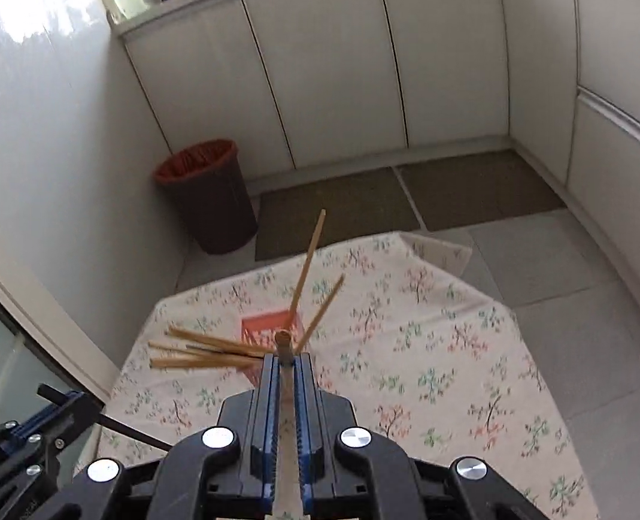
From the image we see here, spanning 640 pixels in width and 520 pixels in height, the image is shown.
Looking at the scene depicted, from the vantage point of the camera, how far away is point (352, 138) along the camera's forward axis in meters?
1.206

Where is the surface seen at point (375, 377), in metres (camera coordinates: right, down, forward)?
(0.072, 0.146, 0.446)

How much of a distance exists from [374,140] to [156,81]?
0.753 meters

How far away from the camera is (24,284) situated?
1.254 feet

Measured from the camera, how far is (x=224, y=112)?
3.628 feet

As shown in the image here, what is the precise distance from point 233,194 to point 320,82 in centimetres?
44.5

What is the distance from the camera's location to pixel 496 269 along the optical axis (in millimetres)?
868

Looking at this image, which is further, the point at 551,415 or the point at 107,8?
the point at 107,8

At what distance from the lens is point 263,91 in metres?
1.070

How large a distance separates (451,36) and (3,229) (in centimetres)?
125.9

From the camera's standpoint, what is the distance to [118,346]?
2.417ft

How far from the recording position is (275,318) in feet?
1.417

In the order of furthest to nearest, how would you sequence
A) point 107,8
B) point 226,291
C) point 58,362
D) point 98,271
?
point 107,8 → point 98,271 → point 226,291 → point 58,362

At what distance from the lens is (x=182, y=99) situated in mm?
1059

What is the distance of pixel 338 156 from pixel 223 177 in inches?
17.51

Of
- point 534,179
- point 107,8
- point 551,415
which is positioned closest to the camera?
point 551,415

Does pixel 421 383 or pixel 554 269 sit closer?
pixel 421 383

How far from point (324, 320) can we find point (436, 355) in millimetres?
168

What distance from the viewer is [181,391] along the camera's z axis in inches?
19.02

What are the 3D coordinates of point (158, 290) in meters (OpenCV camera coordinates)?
(-0.454, 0.085, 0.969)

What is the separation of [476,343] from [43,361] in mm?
601

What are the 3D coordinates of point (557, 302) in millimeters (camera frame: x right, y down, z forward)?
(571, 94, 748)

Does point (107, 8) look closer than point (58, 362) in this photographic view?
No
